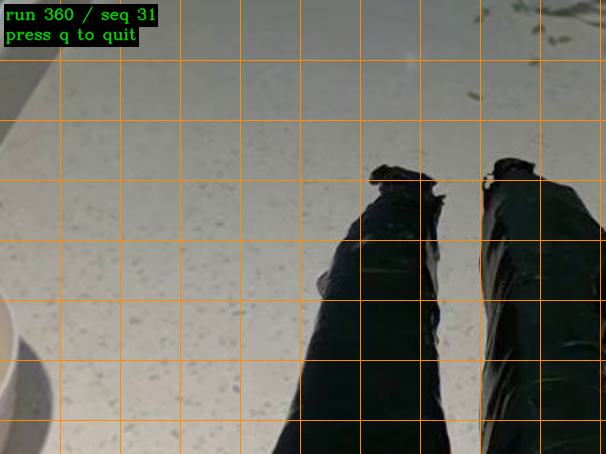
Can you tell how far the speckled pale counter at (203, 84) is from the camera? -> 55.1 cm
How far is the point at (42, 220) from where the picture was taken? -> 46.6 cm
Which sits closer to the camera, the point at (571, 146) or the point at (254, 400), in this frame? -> the point at (254, 400)
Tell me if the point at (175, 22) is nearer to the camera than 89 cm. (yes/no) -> yes
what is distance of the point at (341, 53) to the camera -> 57.7 cm
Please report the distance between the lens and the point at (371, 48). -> 58.0 cm
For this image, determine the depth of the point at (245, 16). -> 60.4 cm
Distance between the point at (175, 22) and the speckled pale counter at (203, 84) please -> 6.5 cm
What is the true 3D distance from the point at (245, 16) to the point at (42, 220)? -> 20.1 cm
